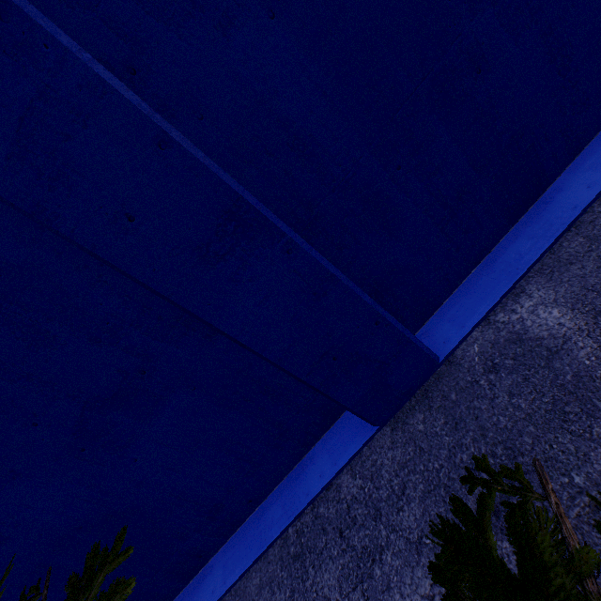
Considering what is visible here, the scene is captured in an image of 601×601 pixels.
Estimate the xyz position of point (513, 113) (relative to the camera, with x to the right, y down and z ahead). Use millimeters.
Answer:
(2016, -1775, 2848)

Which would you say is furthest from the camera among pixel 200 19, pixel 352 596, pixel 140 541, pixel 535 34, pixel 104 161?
pixel 140 541

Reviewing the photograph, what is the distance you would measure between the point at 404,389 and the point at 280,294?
1.68 metres

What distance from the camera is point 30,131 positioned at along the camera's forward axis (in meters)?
1.69

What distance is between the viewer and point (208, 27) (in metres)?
2.10

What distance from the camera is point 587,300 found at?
7.85 ft

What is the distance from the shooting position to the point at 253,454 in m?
3.51

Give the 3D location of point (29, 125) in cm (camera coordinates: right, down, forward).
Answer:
(-151, -98, 167)

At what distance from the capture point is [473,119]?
2.78m

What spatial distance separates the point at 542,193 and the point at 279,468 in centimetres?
432

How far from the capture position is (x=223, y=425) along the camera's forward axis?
327 centimetres

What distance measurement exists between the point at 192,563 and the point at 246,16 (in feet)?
19.0

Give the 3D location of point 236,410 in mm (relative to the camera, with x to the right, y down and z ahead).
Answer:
(-695, 1192, 3246)

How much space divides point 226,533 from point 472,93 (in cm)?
557

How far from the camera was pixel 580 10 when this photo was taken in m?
2.67

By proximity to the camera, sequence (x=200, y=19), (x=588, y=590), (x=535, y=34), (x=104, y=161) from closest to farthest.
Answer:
(x=588, y=590) → (x=104, y=161) → (x=200, y=19) → (x=535, y=34)

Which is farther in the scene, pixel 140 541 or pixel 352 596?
pixel 140 541

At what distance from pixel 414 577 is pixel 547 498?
1450 millimetres

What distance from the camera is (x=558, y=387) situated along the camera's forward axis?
2217 mm

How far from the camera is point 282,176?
255 cm

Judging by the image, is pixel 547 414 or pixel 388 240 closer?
pixel 547 414

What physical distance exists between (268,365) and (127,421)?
1481 mm

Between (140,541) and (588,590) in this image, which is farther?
(140,541)
